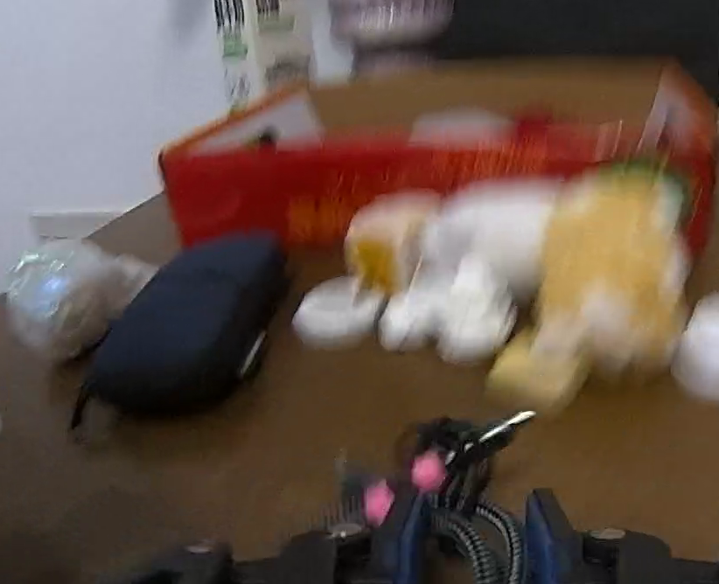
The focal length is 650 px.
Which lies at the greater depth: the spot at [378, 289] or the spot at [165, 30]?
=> The spot at [165, 30].
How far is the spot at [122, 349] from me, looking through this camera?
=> 0.281 meters.
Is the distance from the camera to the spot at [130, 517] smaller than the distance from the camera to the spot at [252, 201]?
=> Yes.
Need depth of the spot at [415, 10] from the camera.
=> 0.609 meters.
